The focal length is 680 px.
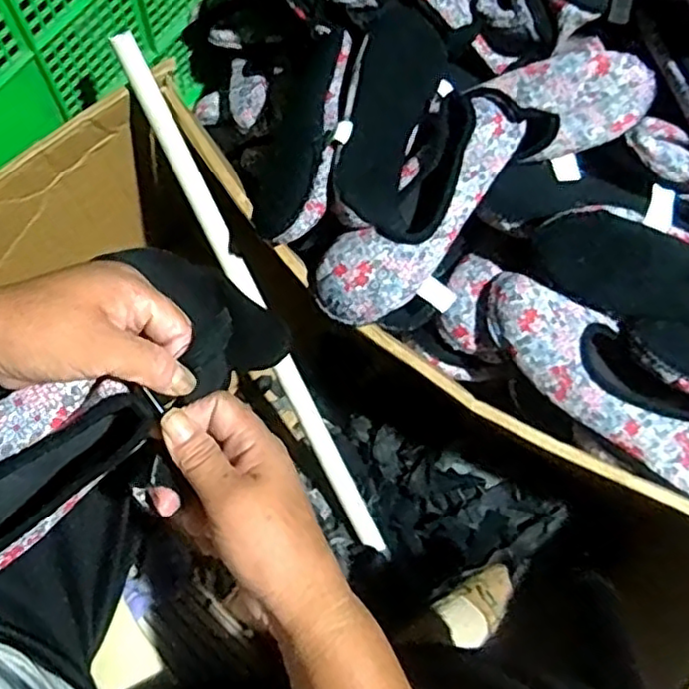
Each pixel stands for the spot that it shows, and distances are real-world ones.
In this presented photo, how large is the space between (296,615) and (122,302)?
6.94 inches

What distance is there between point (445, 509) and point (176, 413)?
523mm

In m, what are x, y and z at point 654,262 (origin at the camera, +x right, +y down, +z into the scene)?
(0.266, -0.072, 0.635)

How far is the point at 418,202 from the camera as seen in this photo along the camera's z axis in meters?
0.638

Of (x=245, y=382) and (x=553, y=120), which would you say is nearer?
(x=553, y=120)

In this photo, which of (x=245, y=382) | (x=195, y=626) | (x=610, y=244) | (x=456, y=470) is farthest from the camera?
(x=245, y=382)

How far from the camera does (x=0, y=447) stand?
34.5 cm

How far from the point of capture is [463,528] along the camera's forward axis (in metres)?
0.802

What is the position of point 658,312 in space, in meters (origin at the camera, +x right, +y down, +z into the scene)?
(0.285, -0.030, 0.672)

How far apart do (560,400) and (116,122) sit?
1.732 feet

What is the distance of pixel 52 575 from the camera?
433mm

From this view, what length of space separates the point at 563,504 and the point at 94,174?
65.2cm

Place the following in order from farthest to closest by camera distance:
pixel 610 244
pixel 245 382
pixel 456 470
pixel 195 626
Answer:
pixel 245 382 → pixel 456 470 → pixel 610 244 → pixel 195 626

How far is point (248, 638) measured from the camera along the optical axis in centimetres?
57.7

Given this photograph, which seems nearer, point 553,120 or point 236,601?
point 236,601

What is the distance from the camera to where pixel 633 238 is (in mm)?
622

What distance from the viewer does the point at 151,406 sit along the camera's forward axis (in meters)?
0.354

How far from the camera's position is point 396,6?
0.715 m

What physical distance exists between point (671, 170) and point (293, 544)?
21.34 inches

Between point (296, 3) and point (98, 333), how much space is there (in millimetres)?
569

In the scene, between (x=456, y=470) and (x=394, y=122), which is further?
(x=456, y=470)

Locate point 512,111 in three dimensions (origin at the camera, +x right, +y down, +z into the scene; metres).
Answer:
(0.154, -0.220, 0.661)

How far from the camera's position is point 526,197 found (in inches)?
27.79
